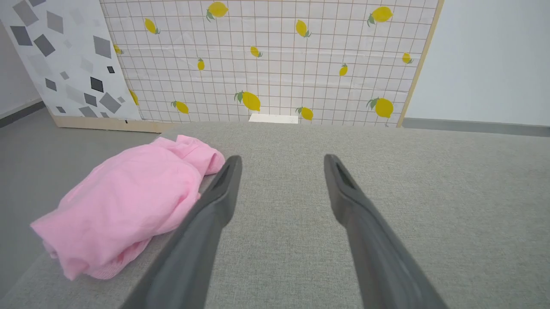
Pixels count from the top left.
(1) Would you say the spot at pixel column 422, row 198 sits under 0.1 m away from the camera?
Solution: no
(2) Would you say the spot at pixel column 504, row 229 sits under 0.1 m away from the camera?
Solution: no
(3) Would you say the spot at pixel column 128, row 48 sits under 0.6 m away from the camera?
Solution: no
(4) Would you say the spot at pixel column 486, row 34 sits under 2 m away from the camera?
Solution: yes
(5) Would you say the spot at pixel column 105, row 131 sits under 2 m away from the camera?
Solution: yes
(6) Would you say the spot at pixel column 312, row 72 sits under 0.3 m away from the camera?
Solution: no
